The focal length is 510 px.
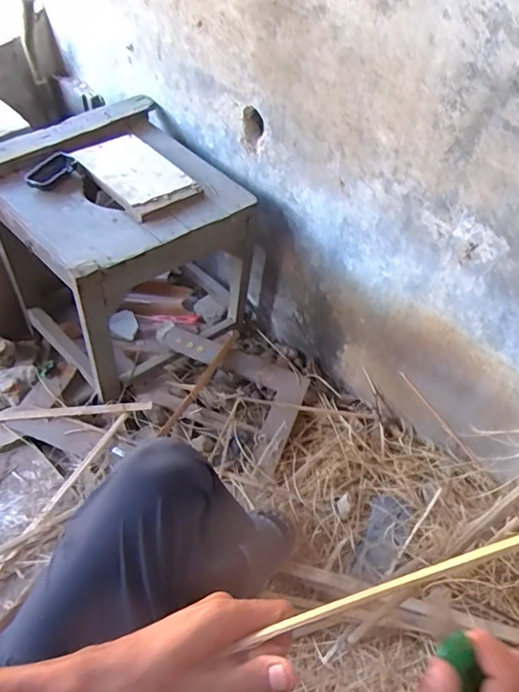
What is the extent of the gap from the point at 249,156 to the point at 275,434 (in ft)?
1.990

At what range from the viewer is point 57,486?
105.5 centimetres

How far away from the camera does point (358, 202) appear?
0.967m

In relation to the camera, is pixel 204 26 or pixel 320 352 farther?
pixel 320 352

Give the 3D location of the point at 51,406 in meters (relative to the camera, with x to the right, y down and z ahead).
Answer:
(-0.466, 0.138, 1.149)

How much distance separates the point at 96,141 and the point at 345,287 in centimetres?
62.5

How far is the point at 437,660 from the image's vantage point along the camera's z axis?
27.8cm

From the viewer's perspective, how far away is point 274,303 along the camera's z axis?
4.248ft

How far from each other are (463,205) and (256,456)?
0.650 meters

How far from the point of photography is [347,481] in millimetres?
1094

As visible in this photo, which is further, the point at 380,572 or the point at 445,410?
the point at 445,410

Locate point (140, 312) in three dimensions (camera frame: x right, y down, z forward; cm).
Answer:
(-33.0, -9.1, 143.6)

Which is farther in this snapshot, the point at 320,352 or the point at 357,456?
the point at 320,352

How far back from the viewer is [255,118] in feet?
3.490

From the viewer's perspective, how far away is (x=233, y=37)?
1014mm

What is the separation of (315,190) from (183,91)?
403 mm

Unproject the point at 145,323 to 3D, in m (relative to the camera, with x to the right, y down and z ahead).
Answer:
(-0.317, -0.060, 1.434)

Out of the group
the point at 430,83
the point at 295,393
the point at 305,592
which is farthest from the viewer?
the point at 295,393

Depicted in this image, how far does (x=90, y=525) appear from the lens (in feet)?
1.651

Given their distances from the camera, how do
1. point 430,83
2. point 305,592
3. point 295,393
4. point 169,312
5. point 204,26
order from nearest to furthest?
point 430,83, point 305,592, point 204,26, point 295,393, point 169,312

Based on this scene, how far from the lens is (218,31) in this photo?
1.037 metres

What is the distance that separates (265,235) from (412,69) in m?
0.473

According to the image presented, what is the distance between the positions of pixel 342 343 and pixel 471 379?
0.331m
